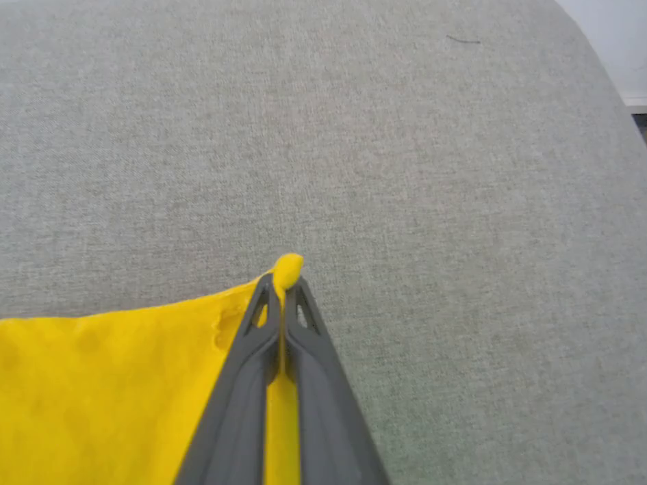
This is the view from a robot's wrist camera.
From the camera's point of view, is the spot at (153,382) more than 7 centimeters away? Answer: yes
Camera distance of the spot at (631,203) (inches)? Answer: 7.5 inches, roughly.
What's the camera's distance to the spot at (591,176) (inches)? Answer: Maybe 7.5 inches.
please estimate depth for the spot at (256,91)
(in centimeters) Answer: Maybe 17.4 centimeters.
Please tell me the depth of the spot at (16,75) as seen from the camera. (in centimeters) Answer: I'd estimate 16.0 centimeters.
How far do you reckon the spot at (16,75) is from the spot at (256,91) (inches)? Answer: I'd say 5.2 inches.
